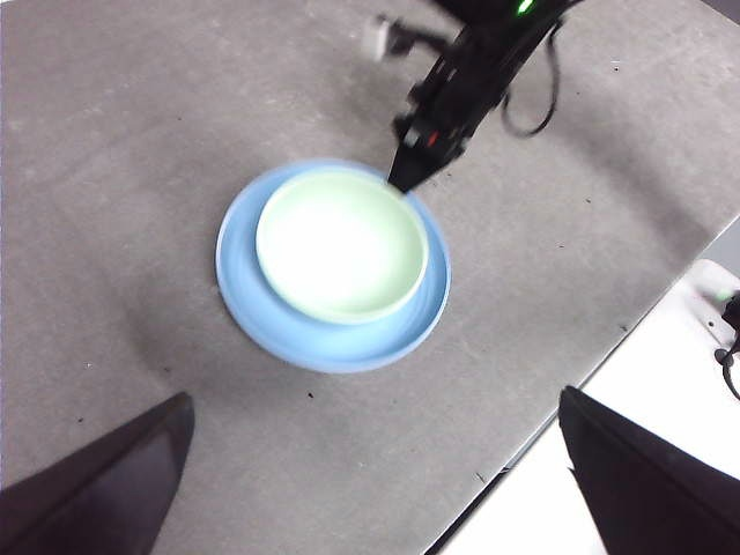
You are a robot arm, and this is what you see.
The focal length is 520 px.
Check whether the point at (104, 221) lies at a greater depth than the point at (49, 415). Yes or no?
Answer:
Yes.
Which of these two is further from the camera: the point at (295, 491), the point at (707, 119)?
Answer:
The point at (707, 119).
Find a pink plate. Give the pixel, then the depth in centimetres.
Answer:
I can't tell, because I don't see any pink plate.
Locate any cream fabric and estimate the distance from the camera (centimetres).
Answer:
I can't spot any cream fabric.
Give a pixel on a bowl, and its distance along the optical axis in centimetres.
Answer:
(342, 243), 46.5cm
